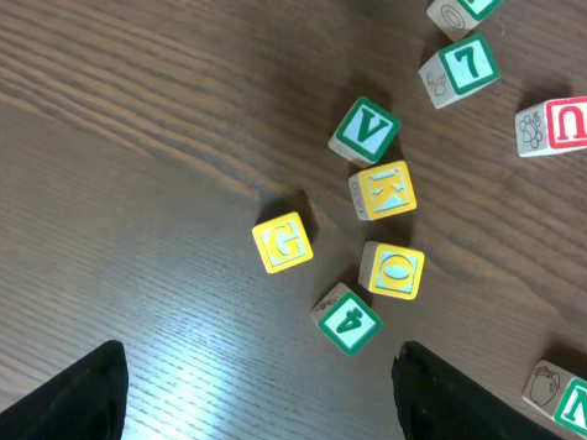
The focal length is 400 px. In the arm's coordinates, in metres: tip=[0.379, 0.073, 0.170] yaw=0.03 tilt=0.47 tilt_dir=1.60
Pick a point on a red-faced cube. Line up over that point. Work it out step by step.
Red-faced cube: pixel (557, 124)
Going straight down, the gripper lands at: (255, 276)
Error right in the picture ≈ 0.181 m
Error up in the picture ≈ 0.097 m
Picture right, in the arm's axes = (cos(yaw), sin(yaw)) = (cos(0.03), sin(0.03)) = (1.000, 0.030)
Picture up, in the arm's axes = (-sin(yaw), cos(yaw)) = (-0.030, 1.000)
Move = error right × picture right + error up × picture up = 0.181 × (1.000, 0.030) + 0.097 × (-0.030, 1.000) = (0.178, 0.102) m
Goal = tip + move = (0.379, 0.073) + (0.178, 0.102) = (0.557, 0.175) m
Length of the move = √(0.178² + 0.102²) = 0.205 m
Already lined up (within 0.02 m)? 0.205 ≥ 0.02, so no
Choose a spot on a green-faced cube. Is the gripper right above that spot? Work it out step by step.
Green-faced cube: pixel (459, 72)
Going straight down, the gripper lands at: (255, 276)
Error right in the picture ≈ 0.122 m
Error up in the picture ≈ 0.126 m
Picture right, in the arm's axes = (cos(yaw), sin(yaw)) = (cos(0.03), sin(0.03)) = (1.000, 0.030)
Picture up, in the arm's axes = (-sin(yaw), cos(yaw)) = (-0.030, 1.000)
Move = error right × picture right + error up × picture up = 0.122 × (1.000, 0.030) + 0.126 × (-0.030, 1.000) = (0.118, 0.130) m
Goal = tip + move = (0.379, 0.073) + (0.118, 0.130) = (0.497, 0.203) m
Length of the move = √(0.118² + 0.130²) = 0.176 m
Lined up (within 0.02 m)? 0.176 ≥ 0.02, so no
